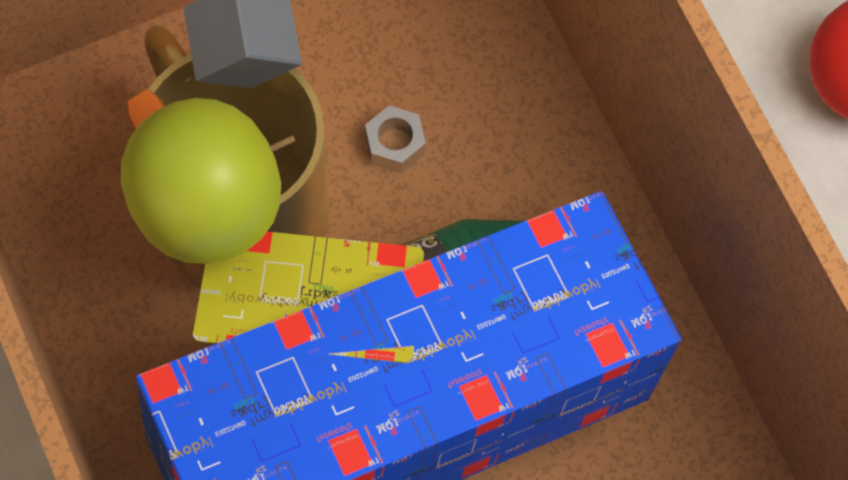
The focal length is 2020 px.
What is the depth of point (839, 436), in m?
0.820
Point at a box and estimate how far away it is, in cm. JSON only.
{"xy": [469, 385], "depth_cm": 78.5}
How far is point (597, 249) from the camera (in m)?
0.812
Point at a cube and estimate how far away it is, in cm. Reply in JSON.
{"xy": [241, 40], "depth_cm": 81.7}
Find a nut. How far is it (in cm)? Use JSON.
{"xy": [400, 123], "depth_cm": 95.1}
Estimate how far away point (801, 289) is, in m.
0.794
